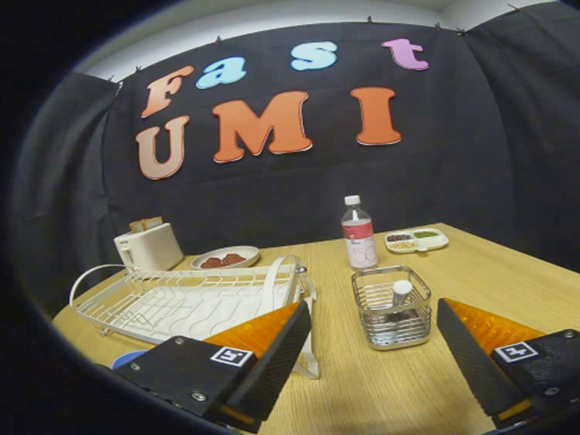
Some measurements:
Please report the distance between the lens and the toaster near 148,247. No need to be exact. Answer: 63 cm
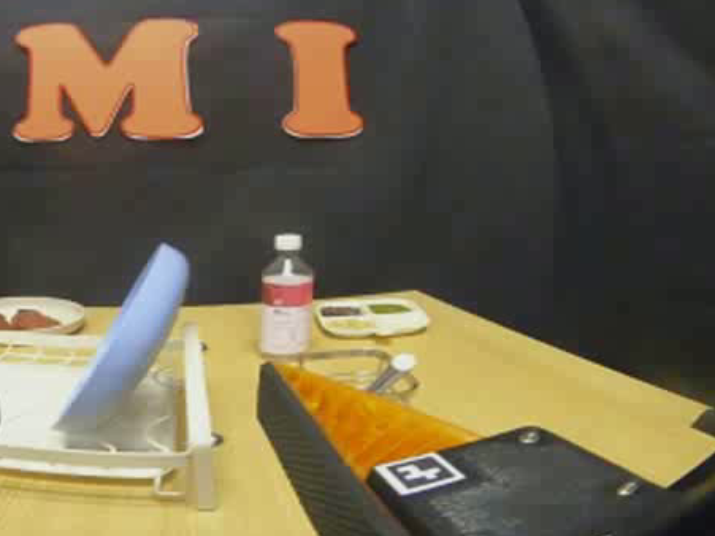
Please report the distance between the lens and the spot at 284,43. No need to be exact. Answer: 85 cm
